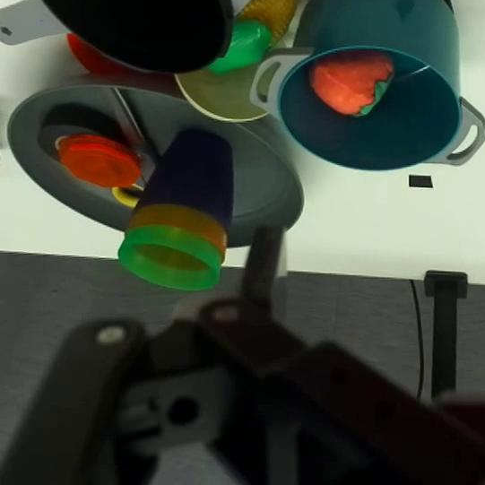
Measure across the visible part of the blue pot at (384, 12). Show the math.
Real size ≈ 12.9 cm
Edges: (327, 161), (448, 6)
Size in pixels = √((448 − 327)² + (161 − 6)²) = 197 px
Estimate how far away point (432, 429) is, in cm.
8.0
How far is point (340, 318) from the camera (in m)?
1.105
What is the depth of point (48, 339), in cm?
111.3
